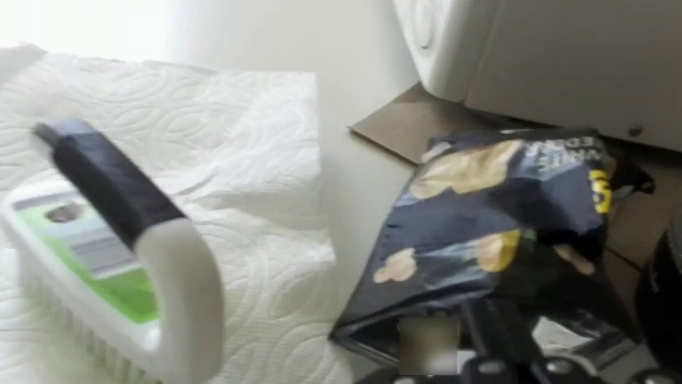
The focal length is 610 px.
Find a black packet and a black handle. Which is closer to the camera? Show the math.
Black packet: pixel (494, 225), depth ≈ 22.2 cm
Black handle: pixel (131, 203), depth ≈ 17.5 cm
Compare the depths: 17.5 < 22.2
Closer: black handle
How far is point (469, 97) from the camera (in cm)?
39.5
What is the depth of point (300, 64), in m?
0.412
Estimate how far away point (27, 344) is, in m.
0.201
